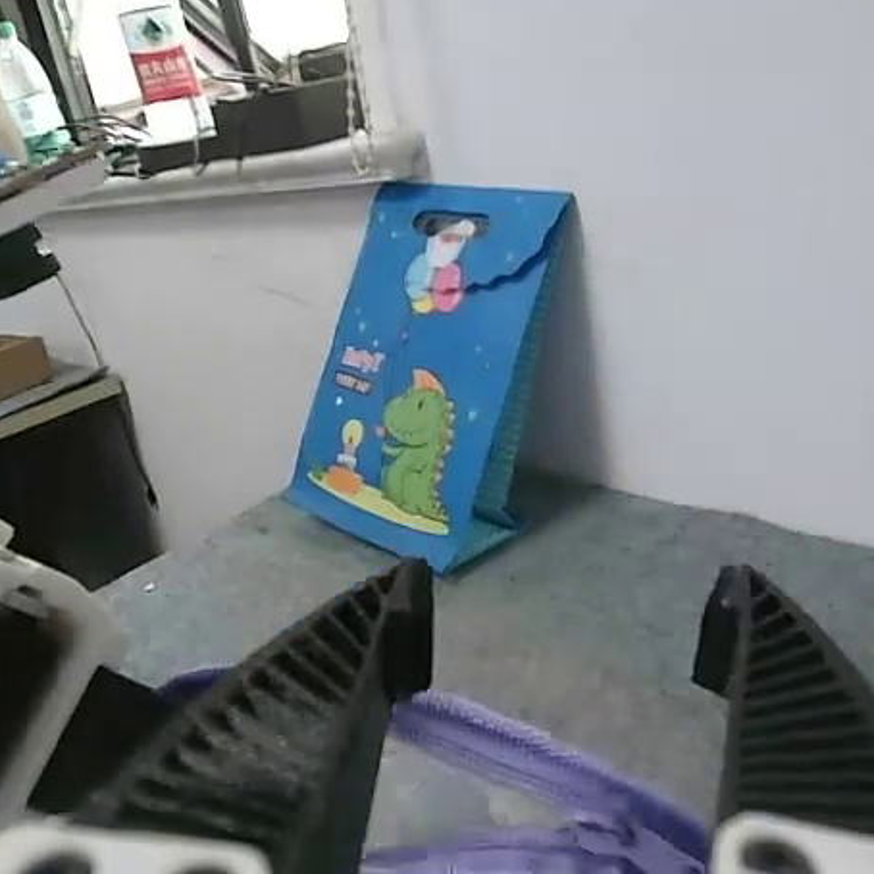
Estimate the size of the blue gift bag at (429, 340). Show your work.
True size ≈ 24.4 cm
Endpoints: (394, 551), (455, 187)
Size in the image = √((455 - 394)² + (551 - 187)²) = 369 px
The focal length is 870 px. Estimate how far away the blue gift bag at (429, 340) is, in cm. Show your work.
Depth = focal length · true size / size in the image = 870 · 24.4 / 369 = 57.5 cm
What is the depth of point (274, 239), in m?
0.738
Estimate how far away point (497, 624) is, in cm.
50.1
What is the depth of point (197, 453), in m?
0.991
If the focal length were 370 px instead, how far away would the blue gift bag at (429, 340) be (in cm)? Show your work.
Depth = focal length · true size / size in the image = 370 · 24.4 / 369 = 24.5 cm
